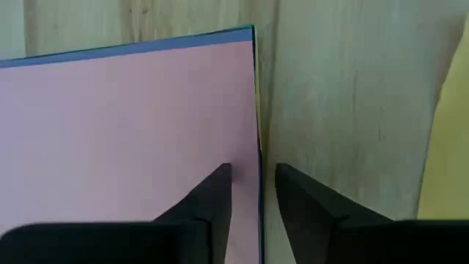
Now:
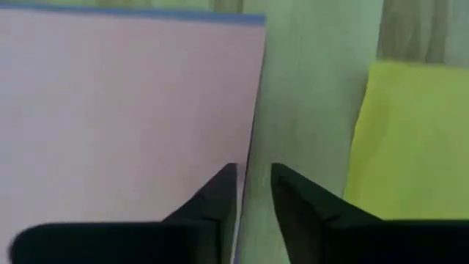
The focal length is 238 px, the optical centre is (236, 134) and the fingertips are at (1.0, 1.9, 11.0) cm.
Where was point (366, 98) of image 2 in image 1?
[456, 56]
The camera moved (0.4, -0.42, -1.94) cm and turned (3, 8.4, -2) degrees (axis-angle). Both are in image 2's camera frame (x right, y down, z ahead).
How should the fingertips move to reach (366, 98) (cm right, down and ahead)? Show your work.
Match in image 1: (456, 56)
Lens distortion: small
Without the rotation = (456, 56) rotated by (-3, -8.4, 2) degrees = (398, 84)
Parallax in x = 398 - 366 = 32 px
Pixels from centre = 398 - 236 = 162 px
Depth = (focal length * move right - pixels from centre * move ahead) / parallax = (238 * 0.4 - 162 * (-1.94)) / 32 = (95.2 - (-314.28)) / 32 = 409.48 / 32 = 12.8 cm
Right of the camera = (x - centre x) * depth / focal length = (366 - 236) * 12.8 / 238 = 7.0 cm
Down from the camera = (y - centre y) * depth / focal length = (98 - 134) * 12.8 / 238 = -1.9 cm
Offset = (right, down, depth) - fingertips = (7.0, -1.9, 12.8) - (1.0, 1.9, 11.0) = (6.0, -3.8, 1.8) cm
Between the fingers? no
